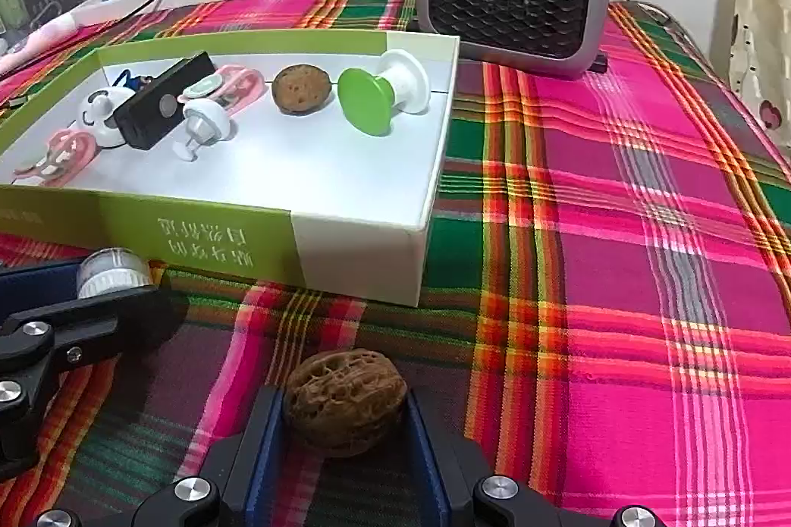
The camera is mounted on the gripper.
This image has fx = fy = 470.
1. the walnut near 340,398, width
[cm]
2.9 cm
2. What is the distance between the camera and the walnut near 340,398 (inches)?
4.2 in
